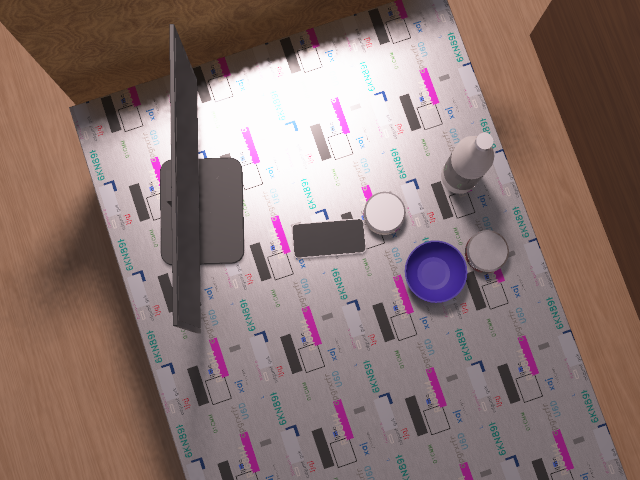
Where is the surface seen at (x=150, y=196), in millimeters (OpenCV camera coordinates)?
(-349, -90, 1965)

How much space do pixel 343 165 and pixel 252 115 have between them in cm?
21.7

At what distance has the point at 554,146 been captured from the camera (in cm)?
264.5

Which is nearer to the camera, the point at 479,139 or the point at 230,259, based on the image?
the point at 479,139

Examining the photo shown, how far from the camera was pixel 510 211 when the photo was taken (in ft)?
6.442

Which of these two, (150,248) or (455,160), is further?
(150,248)

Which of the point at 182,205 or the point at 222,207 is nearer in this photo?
the point at 182,205

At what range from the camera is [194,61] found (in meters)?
2.146

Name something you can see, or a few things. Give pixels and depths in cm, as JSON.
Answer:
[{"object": "phone", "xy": [328, 238], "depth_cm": 194.6}, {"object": "monitor", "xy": [212, 198], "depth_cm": 195.5}]

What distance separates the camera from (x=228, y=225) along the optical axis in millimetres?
1948

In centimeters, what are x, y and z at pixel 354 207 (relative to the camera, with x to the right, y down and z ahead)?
(7.1, -6.7, 196.4)

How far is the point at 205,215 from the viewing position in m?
1.950

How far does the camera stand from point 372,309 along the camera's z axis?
1.935 m

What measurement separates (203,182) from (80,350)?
2.749 feet

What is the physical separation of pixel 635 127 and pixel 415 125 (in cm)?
56.0

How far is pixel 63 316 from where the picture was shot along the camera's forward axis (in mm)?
2577

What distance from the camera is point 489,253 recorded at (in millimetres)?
1916

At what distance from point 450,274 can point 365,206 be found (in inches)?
8.72
